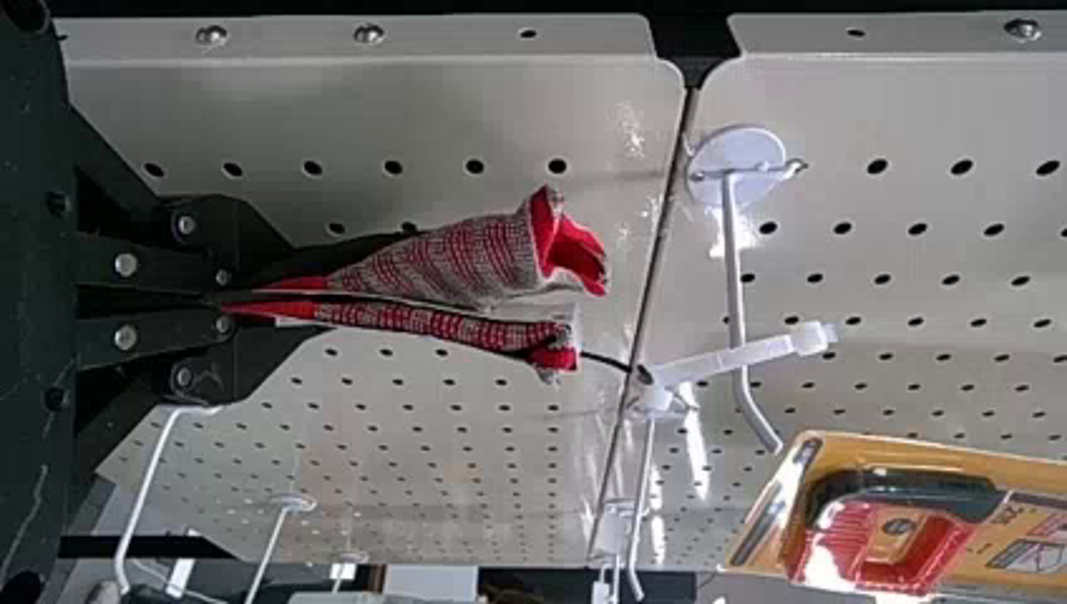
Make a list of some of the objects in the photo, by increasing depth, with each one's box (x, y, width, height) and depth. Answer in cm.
- white metal pegboard hook: [684, 126, 124, 327], 18.9 cm
- white metal pegboard hook: [244, 493, 73, 111], 46.4 cm

